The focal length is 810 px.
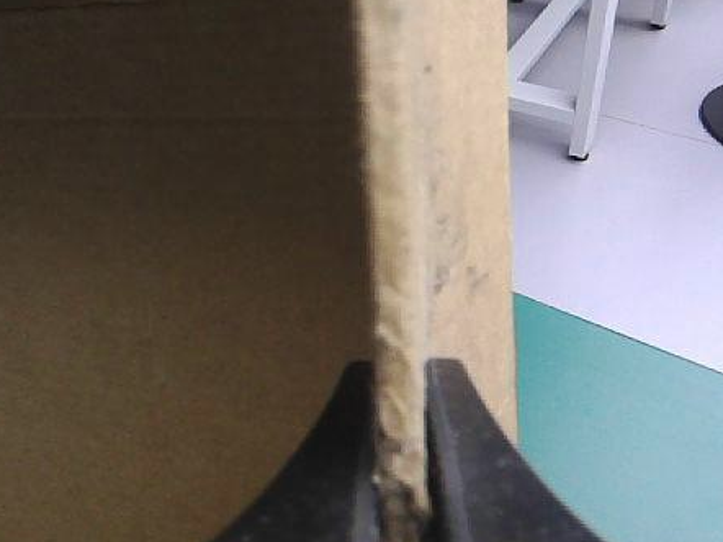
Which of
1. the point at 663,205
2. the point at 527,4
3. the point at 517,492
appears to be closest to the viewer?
the point at 517,492

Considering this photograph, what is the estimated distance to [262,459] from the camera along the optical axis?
0.788ft

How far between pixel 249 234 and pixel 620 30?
2693 millimetres

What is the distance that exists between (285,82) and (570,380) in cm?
59.1

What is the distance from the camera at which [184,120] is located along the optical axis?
8.72 inches

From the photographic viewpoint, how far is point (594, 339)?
77.4 cm

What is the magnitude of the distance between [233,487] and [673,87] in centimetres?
240.3

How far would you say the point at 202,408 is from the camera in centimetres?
24.3

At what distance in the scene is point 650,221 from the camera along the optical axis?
1927 millimetres

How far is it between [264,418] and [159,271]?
0.170 ft

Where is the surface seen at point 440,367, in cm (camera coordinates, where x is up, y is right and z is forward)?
(-1.3, 1.1, 11.5)

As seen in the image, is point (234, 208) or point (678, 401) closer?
point (234, 208)

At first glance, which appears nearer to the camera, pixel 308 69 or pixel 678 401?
pixel 308 69

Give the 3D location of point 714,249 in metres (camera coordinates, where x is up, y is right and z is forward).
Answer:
(0.049, 0.813, 1.843)

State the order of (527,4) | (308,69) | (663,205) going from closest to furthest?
1. (308,69)
2. (663,205)
3. (527,4)

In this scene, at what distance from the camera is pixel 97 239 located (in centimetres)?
24.1

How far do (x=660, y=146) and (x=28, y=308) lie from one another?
2133mm

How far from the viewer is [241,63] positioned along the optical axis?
211mm

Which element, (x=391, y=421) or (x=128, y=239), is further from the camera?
(x=128, y=239)

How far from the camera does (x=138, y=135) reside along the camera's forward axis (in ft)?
0.75

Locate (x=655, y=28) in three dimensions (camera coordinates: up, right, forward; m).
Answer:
(0.812, 0.986, 2.633)

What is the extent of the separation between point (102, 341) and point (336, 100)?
0.344 ft

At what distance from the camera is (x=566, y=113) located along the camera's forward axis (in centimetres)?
218.1
